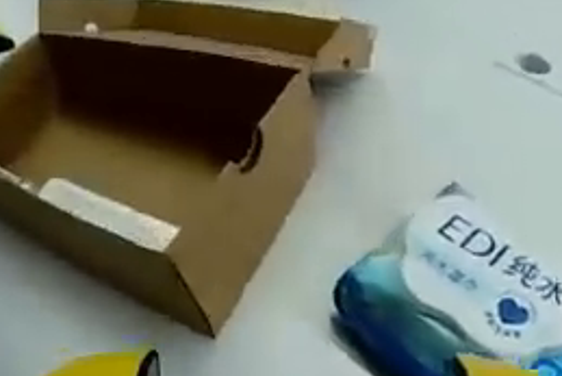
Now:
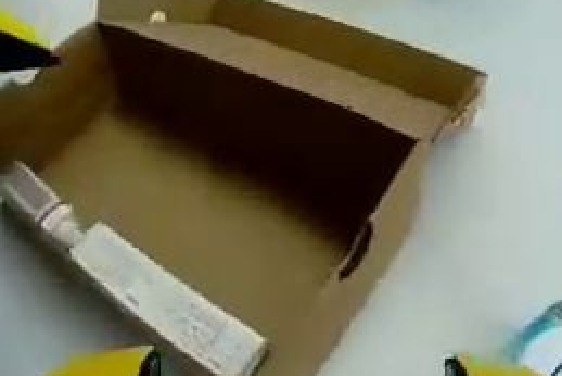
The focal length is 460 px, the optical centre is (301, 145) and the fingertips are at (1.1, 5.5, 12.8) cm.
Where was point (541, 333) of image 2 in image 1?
[426, 203]
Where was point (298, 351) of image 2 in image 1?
[215, 234]
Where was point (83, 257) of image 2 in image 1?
[43, 199]
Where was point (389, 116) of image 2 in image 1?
[278, 60]
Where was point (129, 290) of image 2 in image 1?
[76, 210]
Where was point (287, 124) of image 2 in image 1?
[200, 85]
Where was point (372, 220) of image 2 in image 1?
[261, 127]
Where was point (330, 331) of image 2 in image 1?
[250, 230]
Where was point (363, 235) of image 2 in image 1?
[256, 142]
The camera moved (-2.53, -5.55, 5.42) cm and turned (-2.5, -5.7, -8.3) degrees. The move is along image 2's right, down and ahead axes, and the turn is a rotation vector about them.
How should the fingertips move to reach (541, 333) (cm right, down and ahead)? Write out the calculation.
In image 1: (426, 203)
Lens distortion: too large to triangulate
Estimated depth ≈ 18.4 cm
Right of the camera ≈ 11.4 cm
Down from the camera ≈ 8.9 cm
Offset = (right, down, depth) − fingertips = (11.4, 8.9, 18.4) − (1.1, 5.5, 12.8) = (10.3, 3.4, 5.6) cm
Would the fingertips close on that exact spot? no
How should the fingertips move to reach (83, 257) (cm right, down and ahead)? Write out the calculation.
In image 1: (43, 199)
Lens distortion: too large to triangulate
Estimated depth ≈ 21.6 cm
Right of the camera ≈ -11.4 cm
Down from the camera ≈ 5.8 cm
Offset = (right, down, depth) − fingertips = (-11.4, 5.8, 21.6) − (1.1, 5.5, 12.8) = (-12.5, 0.3, 8.8) cm
Would the fingertips close on that exact spot? no
